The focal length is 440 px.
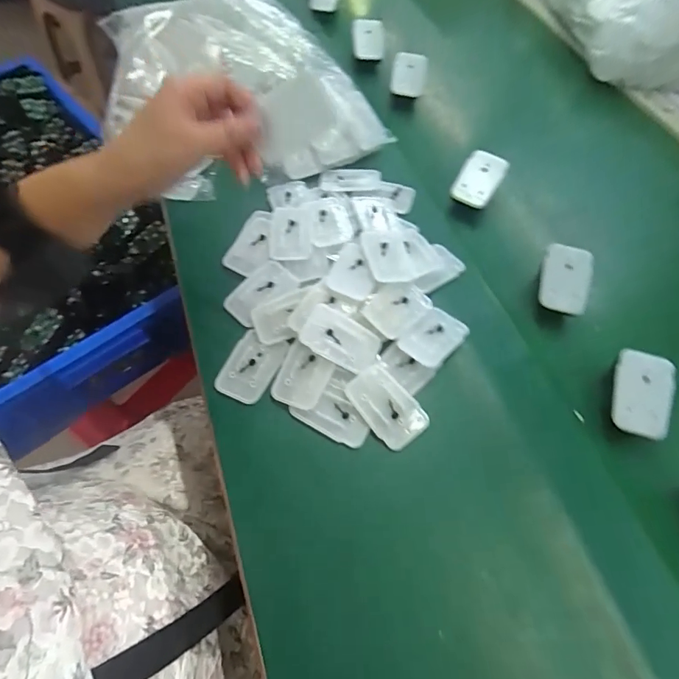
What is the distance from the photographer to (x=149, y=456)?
466 mm

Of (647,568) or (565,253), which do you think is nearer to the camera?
(647,568)

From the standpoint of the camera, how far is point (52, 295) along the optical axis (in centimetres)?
34.0

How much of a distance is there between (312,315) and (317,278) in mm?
49

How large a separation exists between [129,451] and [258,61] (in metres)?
0.438

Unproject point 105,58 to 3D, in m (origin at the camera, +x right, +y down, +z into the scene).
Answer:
(-0.603, -0.725, 1.138)

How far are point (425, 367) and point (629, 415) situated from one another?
170 mm

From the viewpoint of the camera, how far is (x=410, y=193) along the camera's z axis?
503 millimetres

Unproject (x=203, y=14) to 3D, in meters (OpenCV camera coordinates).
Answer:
(-0.156, -0.373, 0.506)

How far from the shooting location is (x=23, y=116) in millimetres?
666

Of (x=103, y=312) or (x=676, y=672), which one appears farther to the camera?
(x=103, y=312)

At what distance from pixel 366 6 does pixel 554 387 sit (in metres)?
0.721

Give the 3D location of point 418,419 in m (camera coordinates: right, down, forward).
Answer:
(0.067, 0.068, 0.373)

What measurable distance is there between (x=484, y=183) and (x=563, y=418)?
0.867ft

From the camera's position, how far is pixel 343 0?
2.374 ft

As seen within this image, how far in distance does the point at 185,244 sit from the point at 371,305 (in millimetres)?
246

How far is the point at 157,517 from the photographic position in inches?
15.18

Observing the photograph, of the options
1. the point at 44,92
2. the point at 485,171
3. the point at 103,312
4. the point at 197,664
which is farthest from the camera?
the point at 44,92

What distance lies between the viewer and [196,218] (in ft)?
1.656

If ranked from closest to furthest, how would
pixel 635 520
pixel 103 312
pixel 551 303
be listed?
pixel 635 520 → pixel 551 303 → pixel 103 312

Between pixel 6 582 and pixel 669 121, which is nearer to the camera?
pixel 6 582

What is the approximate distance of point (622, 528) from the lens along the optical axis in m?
0.371

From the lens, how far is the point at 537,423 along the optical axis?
1.283ft
